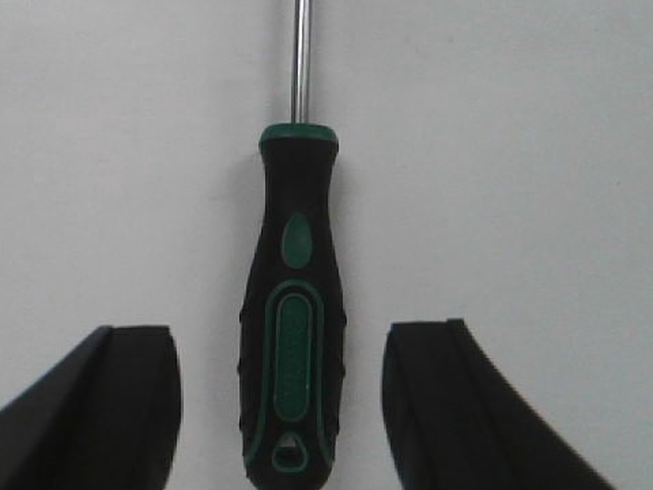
- the surface at (487,206) depth estimate (millimetres): 239
- straight-line distance the surface at (649,176) to the surface at (487,206) (millimetres): 59
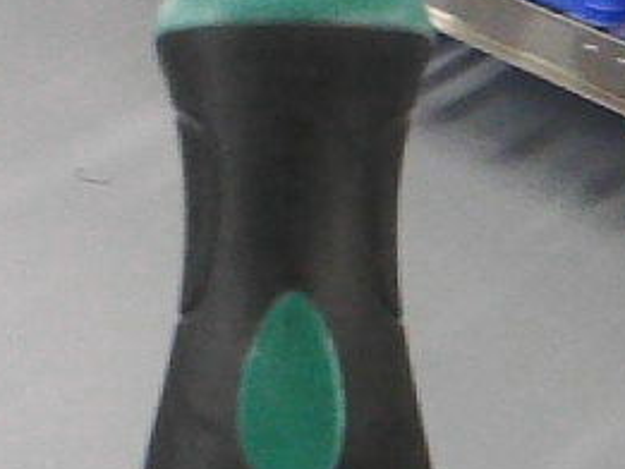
- the surface at (214,139) depth estimate (millimetres): 107
- straight-line distance the surface at (3,195) to the surface at (324,15) (millimetres): 2001
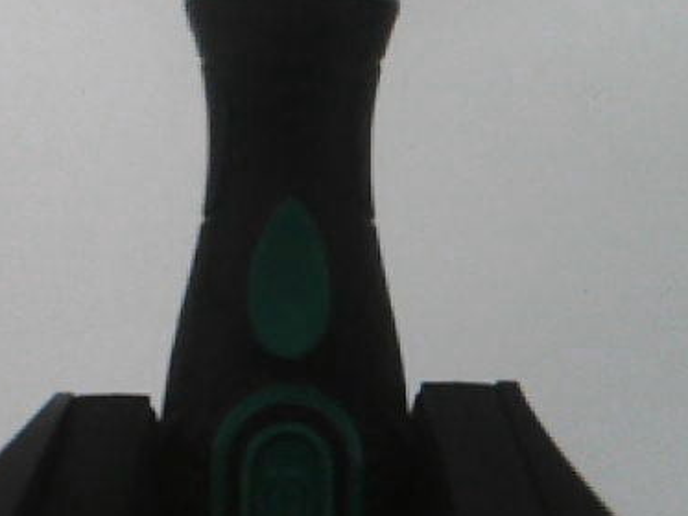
- the surface at (347,194) depth estimate (millimetres): 104
- straight-line distance the surface at (611,481) to the surface at (414,365) (millimetres): 74
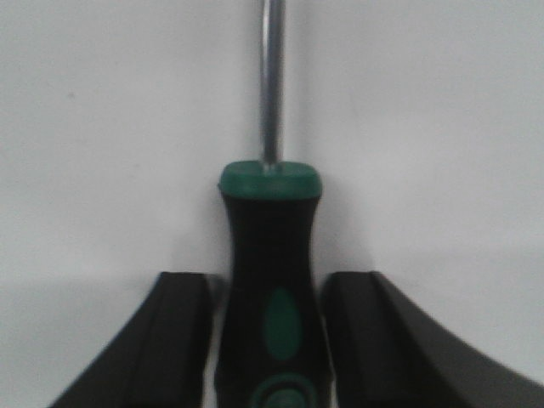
- the surface at (222,55) depth estimate (millimetres): 113
- straight-line distance the surface at (331,201) to the surface at (388,198) (millimetres): 16
